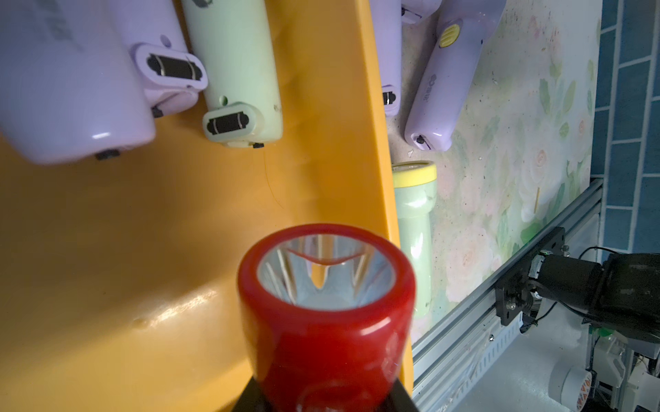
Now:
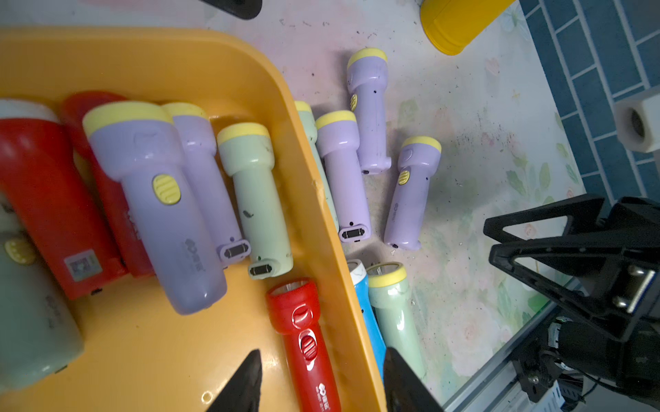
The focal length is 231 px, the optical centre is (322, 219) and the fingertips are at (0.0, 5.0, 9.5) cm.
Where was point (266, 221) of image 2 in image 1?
[238, 27]
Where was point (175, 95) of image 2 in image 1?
out of view
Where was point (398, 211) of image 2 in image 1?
[435, 87]
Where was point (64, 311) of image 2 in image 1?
out of view
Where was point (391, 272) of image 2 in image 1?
[419, 169]
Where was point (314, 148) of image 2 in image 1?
out of view
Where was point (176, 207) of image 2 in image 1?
out of view
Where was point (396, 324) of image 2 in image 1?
[412, 241]
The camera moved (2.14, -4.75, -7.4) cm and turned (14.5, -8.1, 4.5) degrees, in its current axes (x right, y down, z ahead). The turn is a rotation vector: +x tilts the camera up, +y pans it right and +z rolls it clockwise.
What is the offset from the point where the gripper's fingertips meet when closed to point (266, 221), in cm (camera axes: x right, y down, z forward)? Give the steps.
Same point in image 1: (238, 27)
Lens distortion: small
Corrected for the turn = (238, 27) rotated by (-14.5, 8.1, -4.5) degrees = (273, 120)
Parallax in y = 120 - 221 = -101 px
Pixels from centre = 120 - 219 = -99 px
Depth = (focal length * move down - pixels from centre * move ahead) / parallax = (231 * (-4.75) - (-99) * (-7.4)) / (-101) = (-1097.25 - 732.6) / (-101) = -1829.85 / (-101) = 18.1 cm
Right of the camera = (x - centre x) * depth / focal length = (266 - 322) * 18.1 / 231 = -4.4 cm
Down from the camera = (y - centre y) * depth / focal length = (221 - 219) * 18.1 / 231 = 0.2 cm
Offset = (right, down, depth) - fingertips = (-4.4, 0.2, 18.1) - (0.0, 5.0, 9.5) = (-4.4, -4.8, 8.6) cm
Between the fingers? no
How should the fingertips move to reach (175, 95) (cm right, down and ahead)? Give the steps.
Same point in image 1: out of view, so can't triangulate
Depth by eye: about 19.4 cm
Right of the camera: about -12.4 cm
Down from the camera: about -9.9 cm
Offset = (right, down, depth) - fingertips = (-12.4, -9.9, 19.4) - (0.0, 5.0, 9.5) = (-12.4, -14.9, 9.9) cm
Between the fingers? no
